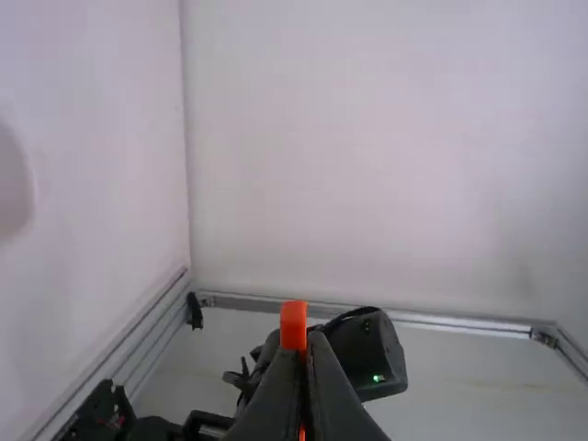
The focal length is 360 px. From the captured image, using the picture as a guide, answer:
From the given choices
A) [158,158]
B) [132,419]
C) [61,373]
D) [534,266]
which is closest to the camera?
[61,373]

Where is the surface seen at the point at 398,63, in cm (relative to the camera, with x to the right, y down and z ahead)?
(22.1, -36.8, 81.9)

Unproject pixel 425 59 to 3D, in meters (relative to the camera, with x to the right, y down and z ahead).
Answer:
(0.282, -0.375, 0.811)

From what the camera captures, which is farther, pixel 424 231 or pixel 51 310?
pixel 424 231

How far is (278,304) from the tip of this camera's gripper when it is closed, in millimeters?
905

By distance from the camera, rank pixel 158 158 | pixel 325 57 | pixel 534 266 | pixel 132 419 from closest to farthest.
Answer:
pixel 132 419, pixel 158 158, pixel 325 57, pixel 534 266

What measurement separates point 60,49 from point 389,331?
54.4 cm

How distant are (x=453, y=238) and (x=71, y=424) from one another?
878 millimetres

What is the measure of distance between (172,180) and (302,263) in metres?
0.403

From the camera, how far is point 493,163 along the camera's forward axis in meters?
0.866

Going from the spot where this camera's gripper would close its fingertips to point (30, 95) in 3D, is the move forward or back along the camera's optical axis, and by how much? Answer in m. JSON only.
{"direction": "forward", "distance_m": 0.344}

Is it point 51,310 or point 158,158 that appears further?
point 158,158

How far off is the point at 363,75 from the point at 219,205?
0.489m

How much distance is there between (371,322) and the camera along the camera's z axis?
277mm

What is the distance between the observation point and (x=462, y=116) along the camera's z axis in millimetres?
840

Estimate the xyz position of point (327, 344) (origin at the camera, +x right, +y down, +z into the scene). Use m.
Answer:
(0.006, 0.028, 0.083)

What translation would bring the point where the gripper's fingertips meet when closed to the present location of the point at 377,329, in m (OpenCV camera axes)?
(0.057, 0.046, 0.177)

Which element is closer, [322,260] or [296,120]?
[296,120]

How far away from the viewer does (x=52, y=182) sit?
1.585 feet

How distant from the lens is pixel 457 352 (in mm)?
984

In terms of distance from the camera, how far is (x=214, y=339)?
1.013 metres

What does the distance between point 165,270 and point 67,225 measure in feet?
1.182

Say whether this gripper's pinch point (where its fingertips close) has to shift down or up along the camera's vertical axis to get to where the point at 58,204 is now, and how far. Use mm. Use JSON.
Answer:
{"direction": "up", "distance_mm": 62}

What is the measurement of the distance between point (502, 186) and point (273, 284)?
0.651 meters

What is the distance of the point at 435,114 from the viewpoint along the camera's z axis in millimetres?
845

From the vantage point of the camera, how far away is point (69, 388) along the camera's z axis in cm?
54.6

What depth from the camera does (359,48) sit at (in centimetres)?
81.7
